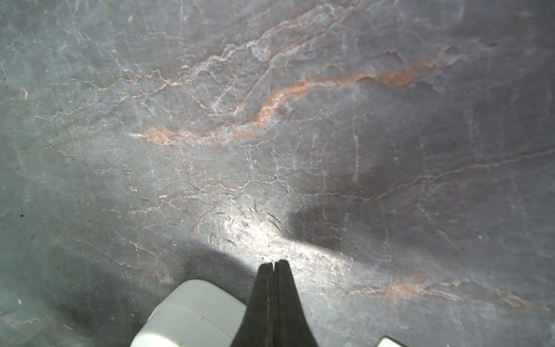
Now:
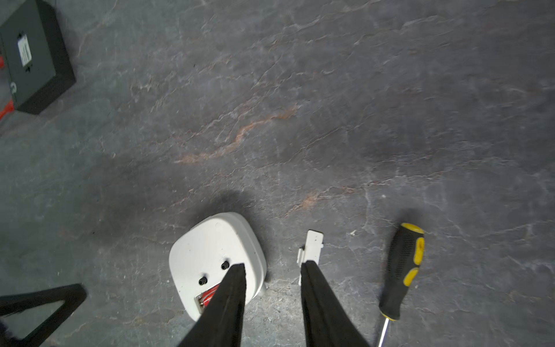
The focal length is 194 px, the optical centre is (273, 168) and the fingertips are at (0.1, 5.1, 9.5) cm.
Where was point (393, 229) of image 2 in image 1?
out of view
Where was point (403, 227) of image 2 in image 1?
out of view
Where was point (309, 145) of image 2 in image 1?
[445, 175]
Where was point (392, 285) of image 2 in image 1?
out of view
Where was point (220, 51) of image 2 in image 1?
out of view
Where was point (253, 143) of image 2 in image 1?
[300, 135]
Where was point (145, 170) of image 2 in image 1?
[82, 137]
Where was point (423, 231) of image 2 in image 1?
out of view
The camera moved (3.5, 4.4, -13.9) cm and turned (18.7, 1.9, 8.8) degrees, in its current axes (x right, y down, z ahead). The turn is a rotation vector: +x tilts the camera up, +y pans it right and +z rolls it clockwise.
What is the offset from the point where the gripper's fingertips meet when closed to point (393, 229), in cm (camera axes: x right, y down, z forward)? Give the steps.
In image 1: out of view, so can't triangulate
Depth by eye ≈ 19.9 cm
Right of the camera ≈ 12.4 cm
Down from the camera ≈ 5.9 cm
Offset = (right, down, depth) − fingertips = (12.4, 5.9, 19.9) − (0.1, 5.1, 9.5) = (12.3, 0.8, 10.4) cm
If I closed now, would that point be between the fingertips? no
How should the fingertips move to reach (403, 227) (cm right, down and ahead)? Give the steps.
In image 1: out of view, so can't triangulate
Depth by eye ≈ 18.3 cm
Right of the camera ≈ 12.3 cm
Down from the camera ≈ 5.2 cm
Offset = (right, down, depth) − fingertips = (12.3, 5.2, 18.3) − (0.1, 5.1, 9.5) = (12.2, 0.1, 8.8) cm
If I closed now, would that point be between the fingertips? no
